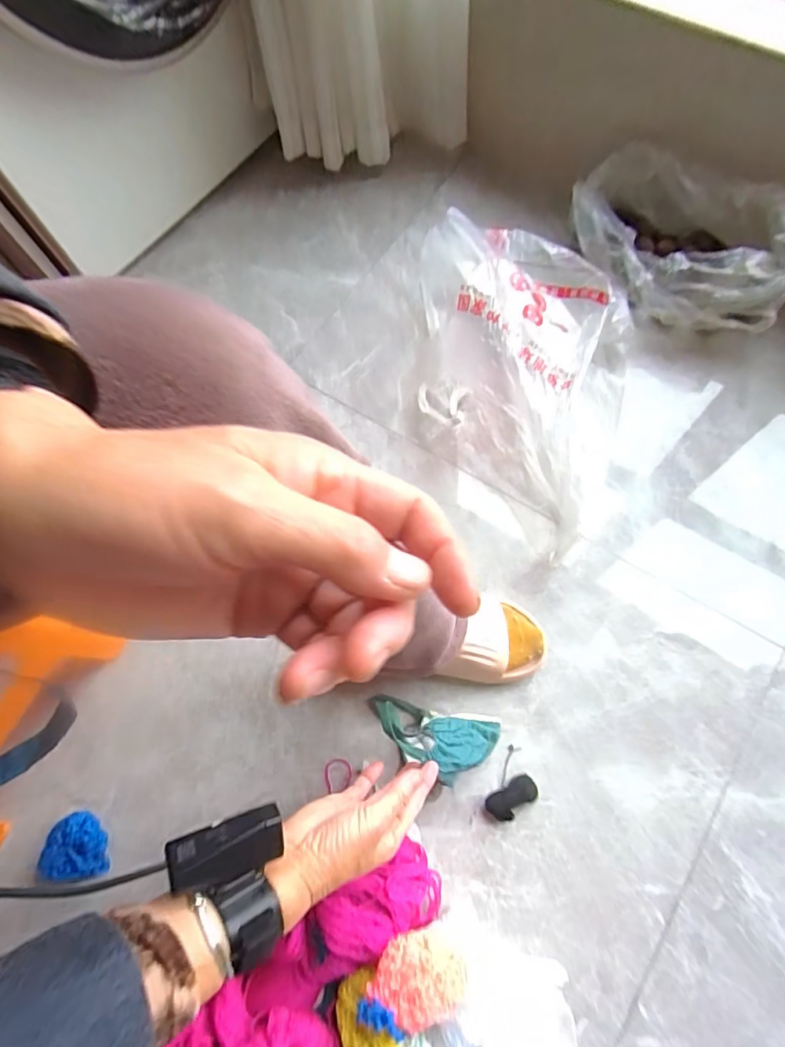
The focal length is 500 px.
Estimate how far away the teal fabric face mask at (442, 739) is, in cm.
51.9
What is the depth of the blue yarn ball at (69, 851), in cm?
55.9
